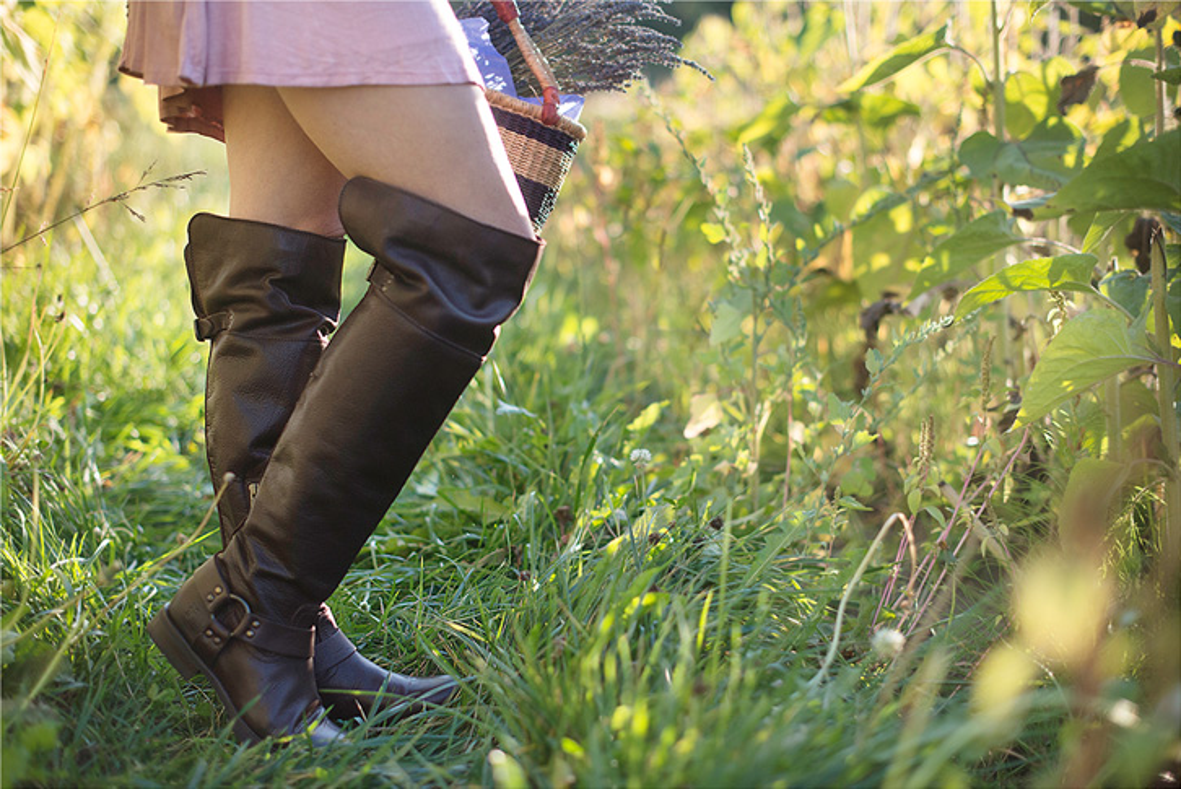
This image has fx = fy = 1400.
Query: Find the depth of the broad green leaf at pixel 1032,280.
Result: 5.1 ft
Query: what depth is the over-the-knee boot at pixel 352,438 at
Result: 4.5 ft
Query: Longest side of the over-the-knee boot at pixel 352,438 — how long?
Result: 1.7 ft
